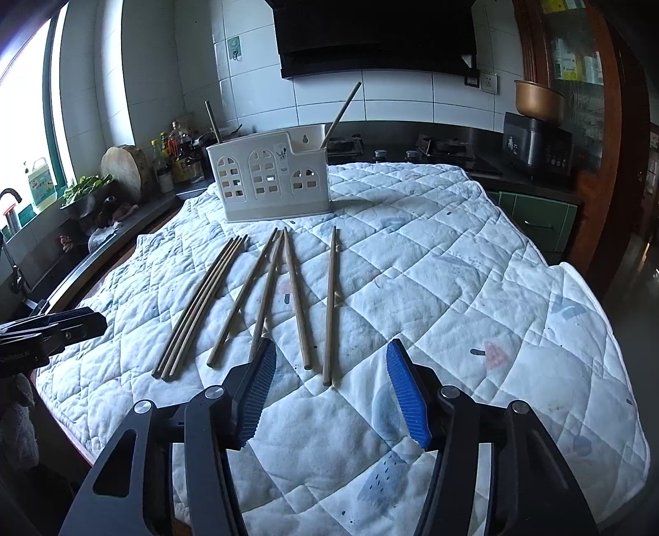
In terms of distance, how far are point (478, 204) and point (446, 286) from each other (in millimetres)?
262

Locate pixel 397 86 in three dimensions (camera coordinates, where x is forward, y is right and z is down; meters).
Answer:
(0.883, 0.318, -0.894)

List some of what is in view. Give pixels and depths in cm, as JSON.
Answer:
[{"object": "outermost single chopstick", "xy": [330, 305], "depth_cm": 23.3}]

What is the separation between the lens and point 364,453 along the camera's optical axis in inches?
5.08

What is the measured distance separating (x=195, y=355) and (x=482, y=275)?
30.5 centimetres

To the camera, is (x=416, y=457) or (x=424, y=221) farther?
(x=424, y=221)

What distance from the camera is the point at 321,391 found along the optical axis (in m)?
0.170

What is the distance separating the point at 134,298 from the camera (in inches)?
11.03

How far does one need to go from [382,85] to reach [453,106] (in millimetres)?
350

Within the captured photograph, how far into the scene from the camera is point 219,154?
0.345 m

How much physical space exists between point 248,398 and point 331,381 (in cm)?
11.0

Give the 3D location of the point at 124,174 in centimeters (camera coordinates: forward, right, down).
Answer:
(70.9, -82.8, -43.2)

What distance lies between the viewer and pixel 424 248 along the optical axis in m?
0.303

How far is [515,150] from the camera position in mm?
668

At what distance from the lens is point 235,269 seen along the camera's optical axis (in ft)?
0.983

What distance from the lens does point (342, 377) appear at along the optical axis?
0.177 metres

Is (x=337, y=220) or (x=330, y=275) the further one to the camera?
(x=337, y=220)

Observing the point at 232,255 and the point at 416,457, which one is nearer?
the point at 416,457
